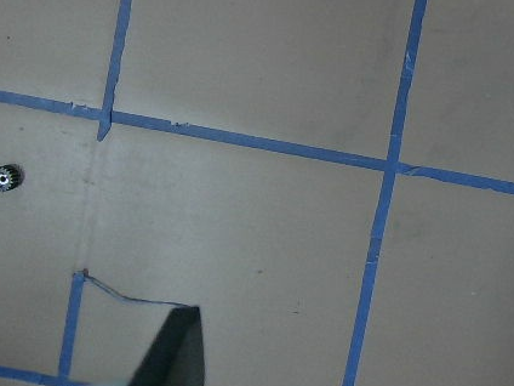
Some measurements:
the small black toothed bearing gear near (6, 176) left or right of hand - left
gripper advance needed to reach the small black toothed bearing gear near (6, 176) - 31.5 cm
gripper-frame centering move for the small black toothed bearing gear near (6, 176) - 28.6 cm left; 3.1 cm down
